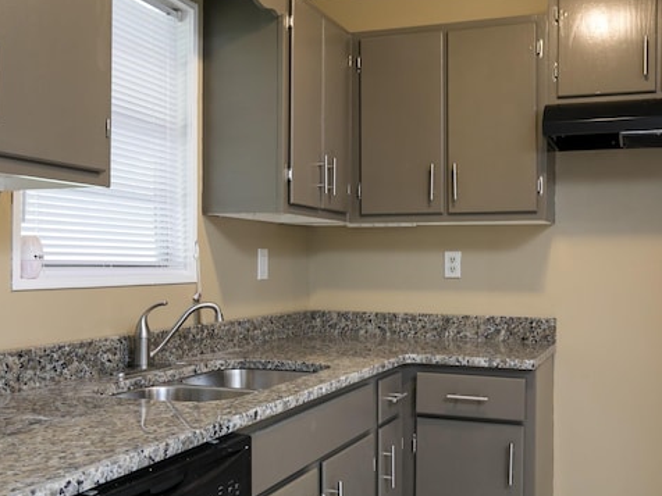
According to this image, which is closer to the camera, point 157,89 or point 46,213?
point 46,213

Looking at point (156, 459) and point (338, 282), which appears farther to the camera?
point (338, 282)

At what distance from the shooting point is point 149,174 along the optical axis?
250cm

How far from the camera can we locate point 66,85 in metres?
1.60

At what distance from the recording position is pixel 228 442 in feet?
5.23

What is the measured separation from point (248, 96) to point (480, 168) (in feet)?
3.01

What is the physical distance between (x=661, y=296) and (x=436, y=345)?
0.89 m

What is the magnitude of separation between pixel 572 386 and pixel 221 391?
1546 millimetres

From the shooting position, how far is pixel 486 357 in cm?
259

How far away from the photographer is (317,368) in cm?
241

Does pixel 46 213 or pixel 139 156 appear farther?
pixel 139 156

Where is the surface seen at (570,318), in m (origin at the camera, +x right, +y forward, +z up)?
(0.97, 3.02, -0.29)

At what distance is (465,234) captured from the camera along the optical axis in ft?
10.5

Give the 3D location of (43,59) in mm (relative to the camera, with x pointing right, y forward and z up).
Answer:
(-582, 1544, 383)

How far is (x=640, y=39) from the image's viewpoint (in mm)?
2600

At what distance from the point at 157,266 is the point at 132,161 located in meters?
0.36

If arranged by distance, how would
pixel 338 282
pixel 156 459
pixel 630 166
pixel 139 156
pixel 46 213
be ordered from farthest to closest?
pixel 338 282 > pixel 630 166 > pixel 139 156 > pixel 46 213 > pixel 156 459

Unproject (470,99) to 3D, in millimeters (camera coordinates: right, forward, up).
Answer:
(537, 2882, 572)

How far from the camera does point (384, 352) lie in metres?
2.70

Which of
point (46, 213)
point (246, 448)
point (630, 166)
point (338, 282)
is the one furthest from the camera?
point (338, 282)

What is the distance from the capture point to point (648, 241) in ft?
9.50

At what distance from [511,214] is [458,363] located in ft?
2.03

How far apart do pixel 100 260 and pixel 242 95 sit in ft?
2.57
